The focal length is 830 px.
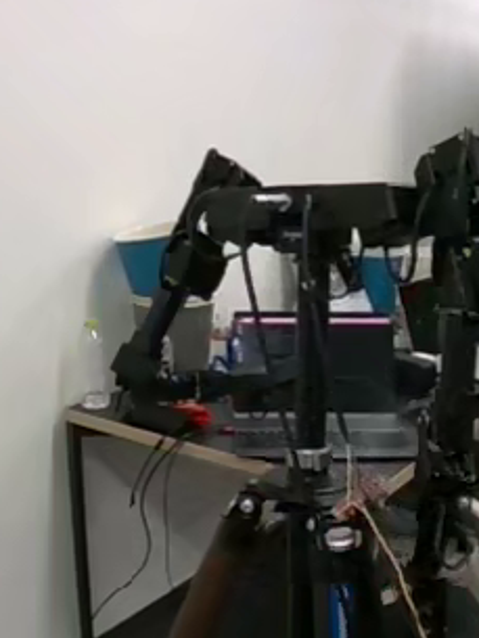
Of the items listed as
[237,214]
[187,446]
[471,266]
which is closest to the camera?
[471,266]

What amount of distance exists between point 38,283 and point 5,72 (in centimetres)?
42.0

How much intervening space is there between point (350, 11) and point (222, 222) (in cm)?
209.7

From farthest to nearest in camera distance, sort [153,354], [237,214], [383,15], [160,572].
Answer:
[383,15] > [160,572] > [153,354] > [237,214]

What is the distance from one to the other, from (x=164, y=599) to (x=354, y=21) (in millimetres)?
1870

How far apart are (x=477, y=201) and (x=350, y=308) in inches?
71.12

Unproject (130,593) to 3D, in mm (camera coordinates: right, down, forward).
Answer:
(-300, 752, 2177)

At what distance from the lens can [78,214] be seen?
74.12 inches

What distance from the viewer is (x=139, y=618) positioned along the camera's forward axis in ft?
7.333

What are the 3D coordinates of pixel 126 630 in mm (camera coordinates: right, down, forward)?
(-315, 863, 2178)

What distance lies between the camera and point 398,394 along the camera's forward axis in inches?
76.34

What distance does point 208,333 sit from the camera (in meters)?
1.899

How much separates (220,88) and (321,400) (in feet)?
5.247

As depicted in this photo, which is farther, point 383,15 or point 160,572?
point 383,15

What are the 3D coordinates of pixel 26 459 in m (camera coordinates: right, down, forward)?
(-0.485, 0.317, 1.834)

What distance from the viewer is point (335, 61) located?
105.36 inches

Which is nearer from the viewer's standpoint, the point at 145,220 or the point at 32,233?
the point at 32,233

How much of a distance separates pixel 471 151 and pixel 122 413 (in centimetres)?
129.9

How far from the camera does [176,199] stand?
7.040 feet

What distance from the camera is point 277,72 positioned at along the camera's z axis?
2431 mm

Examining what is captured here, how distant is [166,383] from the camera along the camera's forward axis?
0.983 m

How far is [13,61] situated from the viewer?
1704 mm

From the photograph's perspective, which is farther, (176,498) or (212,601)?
(176,498)
